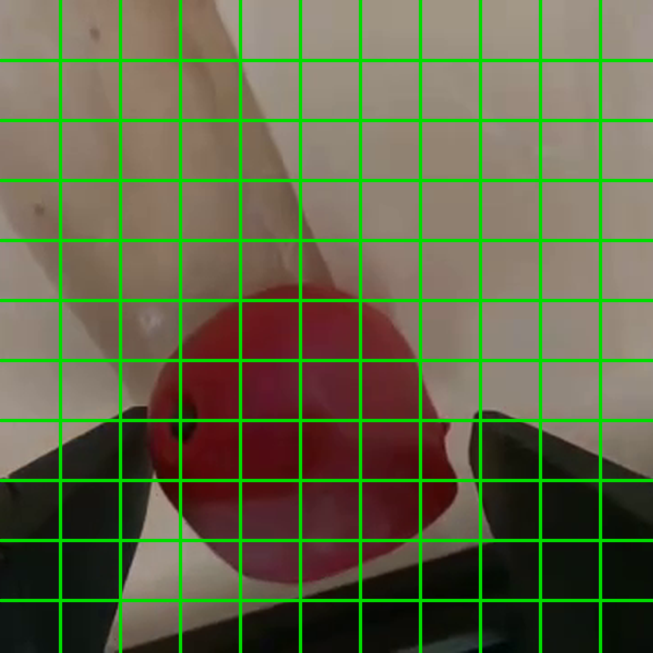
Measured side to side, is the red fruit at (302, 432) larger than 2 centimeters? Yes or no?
yes
